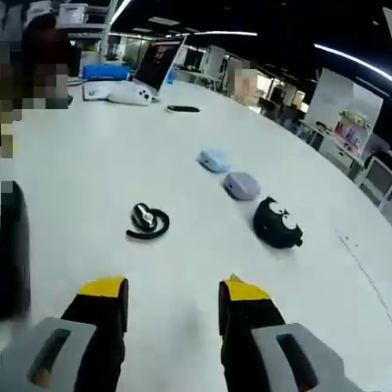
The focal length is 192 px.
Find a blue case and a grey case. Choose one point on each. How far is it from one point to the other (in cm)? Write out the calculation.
Blue case: at (213, 161), depth ≈ 30.2 cm
Grey case: at (240, 185), depth ≈ 25.9 cm
Offset in the image plane ≈ 5.0 cm
Depth offset = 30.2 − 25.9 = 4.3 cm
Total distance = √(offset in the image plane² + depth offset²) = √(5.0² + 4.3²) = 6.6 cm
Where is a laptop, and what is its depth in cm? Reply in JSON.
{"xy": [161, 60], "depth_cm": 58.1}
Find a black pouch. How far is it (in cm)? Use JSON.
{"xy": [277, 222], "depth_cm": 20.0}
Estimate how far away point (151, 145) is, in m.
0.33
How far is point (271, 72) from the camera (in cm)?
446.3
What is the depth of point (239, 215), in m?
0.24
